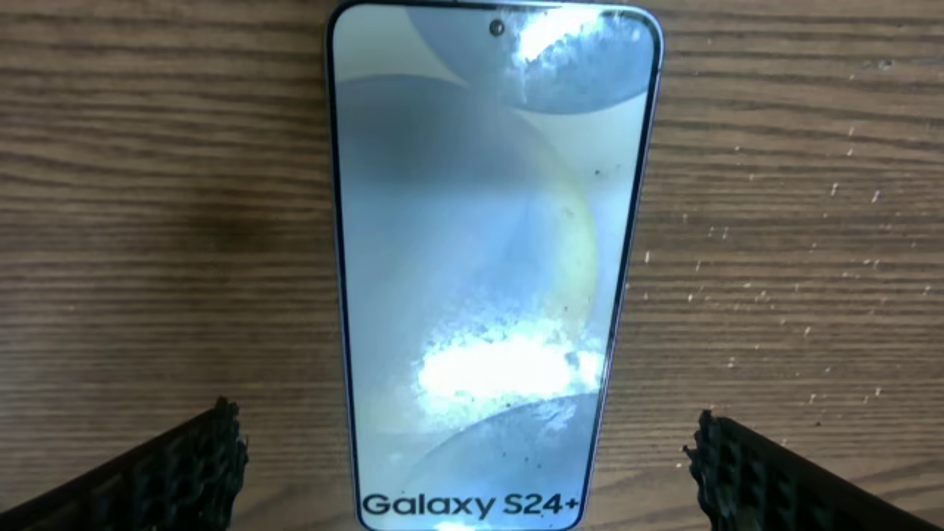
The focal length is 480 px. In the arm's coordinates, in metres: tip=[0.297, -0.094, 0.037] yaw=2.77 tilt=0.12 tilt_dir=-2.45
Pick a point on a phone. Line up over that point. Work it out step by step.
Phone: pixel (493, 95)
Going straight down, the gripper lands at: (461, 340)
Offset right in the image ~ 0.007 m
Offset up in the image ~ 0.064 m
Image right, in the arm's axes = (cos(yaw), sin(yaw)) = (cos(2.77), sin(2.77)) = (-0.932, 0.363)
Image up, in the arm's axes = (-sin(yaw), cos(yaw)) = (-0.363, -0.932)
Move = offset right * image right + offset up * image up = 0.007 * (-0.932, 0.363) + 0.064 * (-0.363, -0.932) = (-0.030, -0.057) m
Target = tip + move = (0.297, -0.094) + (-0.030, -0.057) = (0.267, -0.151) m
Distance to move = sqrt((-0.030)**2 + (-0.057)**2) = 0.064 m
Lined up already (within 0.02 m)? 0.064 >= 0.02, so no
